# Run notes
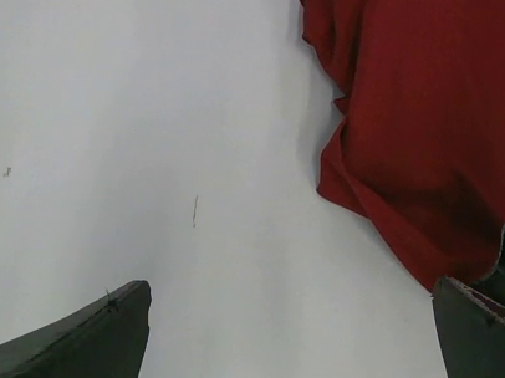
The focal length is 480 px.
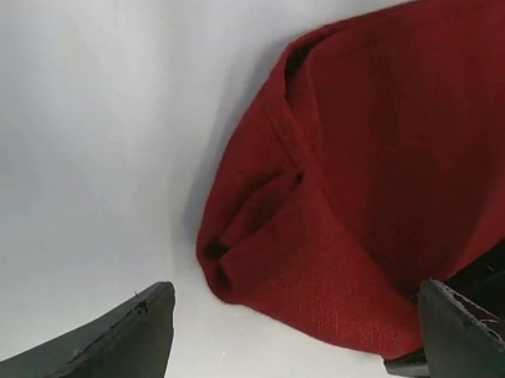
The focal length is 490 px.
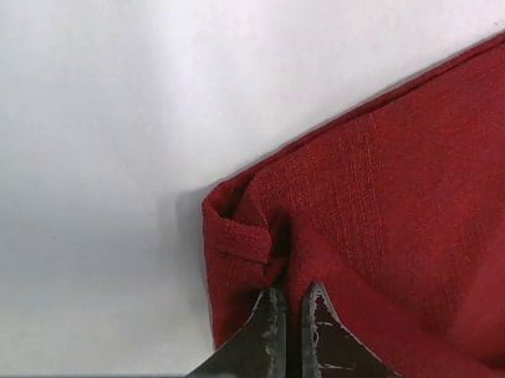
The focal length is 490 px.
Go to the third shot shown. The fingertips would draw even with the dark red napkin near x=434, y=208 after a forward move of 48 millimeters.
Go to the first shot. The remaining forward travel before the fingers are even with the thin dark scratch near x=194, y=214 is 161 millimeters.
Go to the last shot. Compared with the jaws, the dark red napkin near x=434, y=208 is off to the right.
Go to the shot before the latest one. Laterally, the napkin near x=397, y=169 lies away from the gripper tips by 50 millimeters right.
